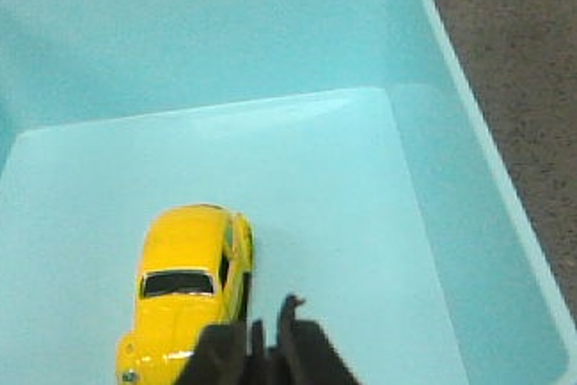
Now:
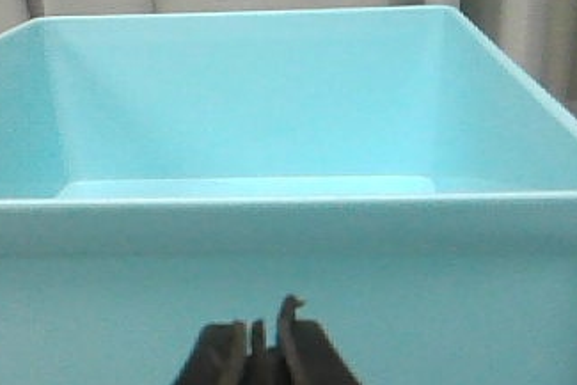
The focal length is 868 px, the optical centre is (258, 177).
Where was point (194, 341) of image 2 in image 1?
out of view
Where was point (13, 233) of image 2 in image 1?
out of view
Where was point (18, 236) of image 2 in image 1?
out of view
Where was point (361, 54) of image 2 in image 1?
out of view
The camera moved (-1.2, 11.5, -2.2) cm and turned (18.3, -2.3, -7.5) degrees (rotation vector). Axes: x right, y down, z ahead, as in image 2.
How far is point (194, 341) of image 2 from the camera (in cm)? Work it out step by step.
Same point in image 1: out of view, so can't triangulate
Estimated depth: about 21.4 cm
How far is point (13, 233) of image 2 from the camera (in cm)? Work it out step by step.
Same point in image 1: out of view, so can't triangulate
Estimated depth: about 20.3 cm
